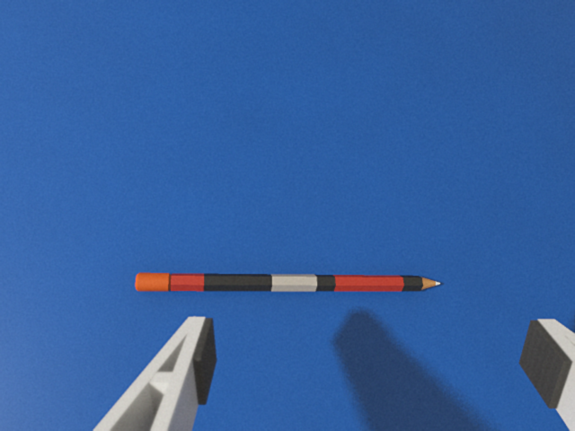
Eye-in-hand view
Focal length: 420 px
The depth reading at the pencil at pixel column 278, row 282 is 193 millimetres.
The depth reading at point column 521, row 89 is 287 millimetres.
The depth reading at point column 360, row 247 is 216 millimetres.
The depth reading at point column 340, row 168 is 232 millimetres.
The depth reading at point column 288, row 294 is 199 millimetres.
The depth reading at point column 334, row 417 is 183 millimetres.
